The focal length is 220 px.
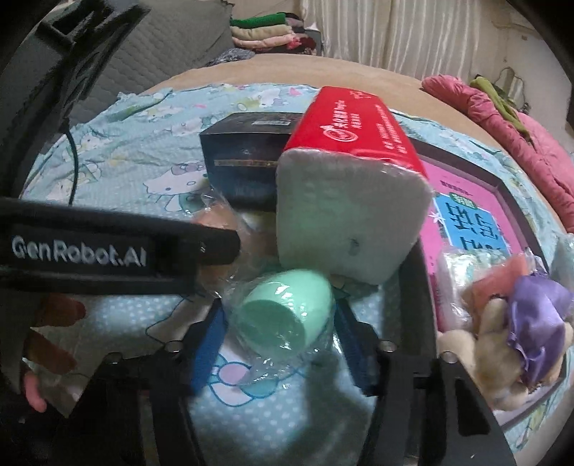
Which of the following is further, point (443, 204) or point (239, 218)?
point (443, 204)

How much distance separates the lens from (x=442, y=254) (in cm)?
11.9

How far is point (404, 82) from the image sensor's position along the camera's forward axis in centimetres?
78.4

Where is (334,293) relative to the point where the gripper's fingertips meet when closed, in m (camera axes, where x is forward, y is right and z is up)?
(0.011, 0.032, 0.005)

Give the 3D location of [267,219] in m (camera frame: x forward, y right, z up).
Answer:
(0.181, -0.012, 0.021)

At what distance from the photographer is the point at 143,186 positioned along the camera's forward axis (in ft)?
0.67

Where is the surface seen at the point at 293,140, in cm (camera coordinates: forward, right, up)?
(9.1, 0.5, 4.7)

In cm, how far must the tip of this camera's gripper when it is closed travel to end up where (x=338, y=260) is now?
4.2

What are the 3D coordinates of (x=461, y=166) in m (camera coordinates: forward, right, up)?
(0.220, 0.250, 0.111)

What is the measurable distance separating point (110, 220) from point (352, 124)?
11.8 cm

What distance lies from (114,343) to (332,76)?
86.1 cm

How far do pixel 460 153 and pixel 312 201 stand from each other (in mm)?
419

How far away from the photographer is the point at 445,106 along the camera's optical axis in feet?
1.93

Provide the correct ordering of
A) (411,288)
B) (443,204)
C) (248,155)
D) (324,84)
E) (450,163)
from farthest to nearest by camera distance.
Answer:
(324,84)
(450,163)
(443,204)
(248,155)
(411,288)

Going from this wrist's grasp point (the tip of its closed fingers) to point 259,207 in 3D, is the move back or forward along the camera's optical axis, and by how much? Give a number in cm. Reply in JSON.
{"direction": "forward", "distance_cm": 5.8}

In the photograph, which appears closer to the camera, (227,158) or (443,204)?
(227,158)

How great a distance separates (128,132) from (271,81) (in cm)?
37.9

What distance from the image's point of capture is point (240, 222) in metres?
0.14

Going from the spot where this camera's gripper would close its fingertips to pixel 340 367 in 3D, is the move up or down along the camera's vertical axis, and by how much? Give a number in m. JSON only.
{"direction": "down", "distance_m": 0.032}

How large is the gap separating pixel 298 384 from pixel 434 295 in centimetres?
10.2

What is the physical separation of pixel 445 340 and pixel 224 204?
0.16 metres

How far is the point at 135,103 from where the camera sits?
15.61 inches

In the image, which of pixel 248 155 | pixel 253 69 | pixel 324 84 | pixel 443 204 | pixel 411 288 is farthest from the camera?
pixel 253 69

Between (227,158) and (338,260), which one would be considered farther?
(227,158)

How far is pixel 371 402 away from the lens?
94mm

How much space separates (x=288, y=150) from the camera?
0.09 meters

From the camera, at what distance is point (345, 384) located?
0.10m
